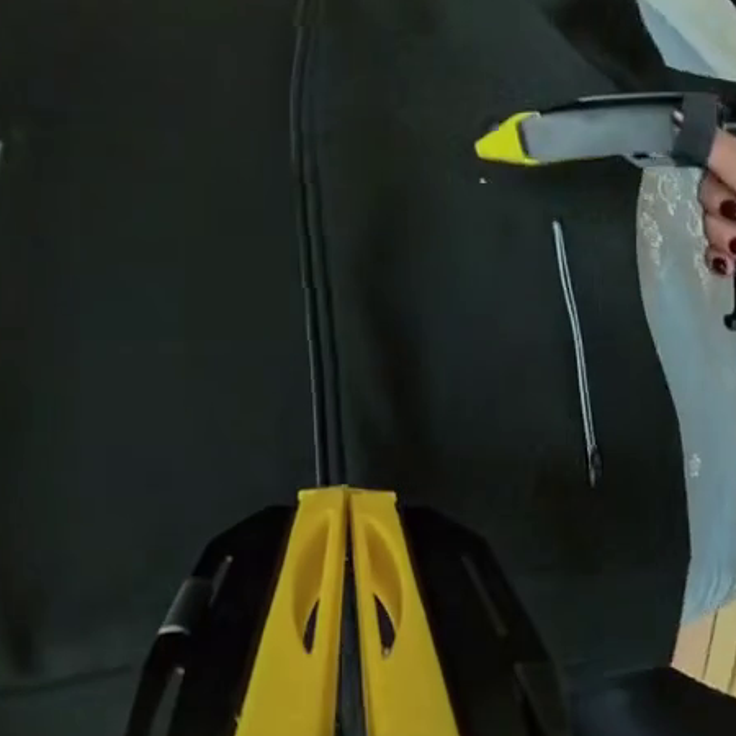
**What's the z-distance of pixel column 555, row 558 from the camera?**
~24.1 cm

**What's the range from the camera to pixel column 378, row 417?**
~21.7 cm

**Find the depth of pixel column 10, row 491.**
~14.6 cm

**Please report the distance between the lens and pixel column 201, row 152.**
~21.1 cm

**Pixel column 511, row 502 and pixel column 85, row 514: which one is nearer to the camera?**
pixel column 85, row 514

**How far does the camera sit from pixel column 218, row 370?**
~19.2 cm

